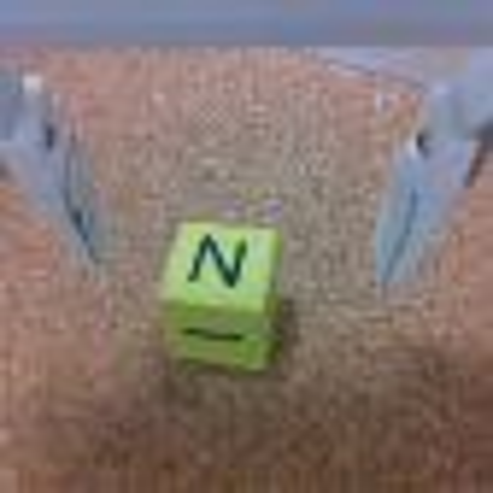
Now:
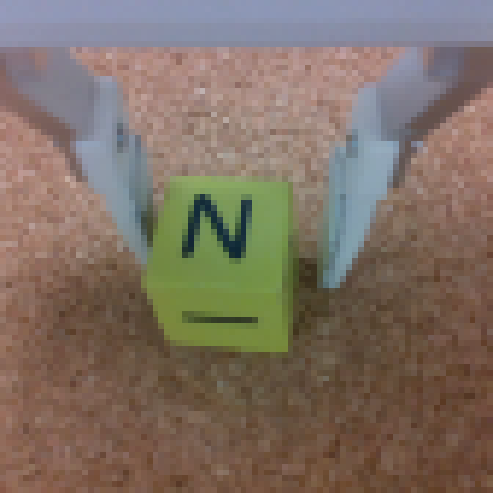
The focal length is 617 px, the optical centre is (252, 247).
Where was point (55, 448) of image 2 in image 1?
[71, 433]
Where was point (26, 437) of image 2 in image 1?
[47, 423]
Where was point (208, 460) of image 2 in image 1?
[194, 450]
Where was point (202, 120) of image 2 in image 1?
[209, 183]
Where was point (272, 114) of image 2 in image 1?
[267, 184]
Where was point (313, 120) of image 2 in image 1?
[300, 191]
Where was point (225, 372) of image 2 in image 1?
[214, 382]
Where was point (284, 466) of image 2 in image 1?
[255, 457]
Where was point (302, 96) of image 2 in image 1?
[292, 172]
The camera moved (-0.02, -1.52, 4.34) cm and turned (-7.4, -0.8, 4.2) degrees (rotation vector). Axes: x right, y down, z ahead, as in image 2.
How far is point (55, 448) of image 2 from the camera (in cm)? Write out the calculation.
Same point in image 1: (71, 433)
Lens distortion: small
Corrected for the turn = (71, 433) rotated by (7.4, 0.8, -4.2) degrees = (96, 360)
Parallax in y = 360 − 448 = -88 px
Pixels from centre = 360 − 247 = 113 px
Depth = (focal length × move down − pixels from centre × move ahead) ÷ parallax = (617 × (-1.52) − 113 × 4.34) ÷ (-88) = (-937.84 − 490.42) ÷ (-88) = -1428.26 ÷ (-88) = 16.2 cm
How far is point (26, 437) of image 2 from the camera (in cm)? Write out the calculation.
Same point in image 1: (47, 423)
Lens distortion: small
Corrected for the turn = (47, 423) rotated by (7.4, 0.8, -4.2) degrees = (72, 353)
Parallax in y = 353 − 437 = -84 px
Pixels from centre = 353 − 247 = 106 px
Depth = (focal length × move down − pixels from centre × move ahead) ÷ parallax = (617 × (-1.52) − 106 × 4.34) ÷ (-84) = (-937.84 − 460.04) ÷ (-84) = -1397.88 ÷ (-84) = 16.6 cm
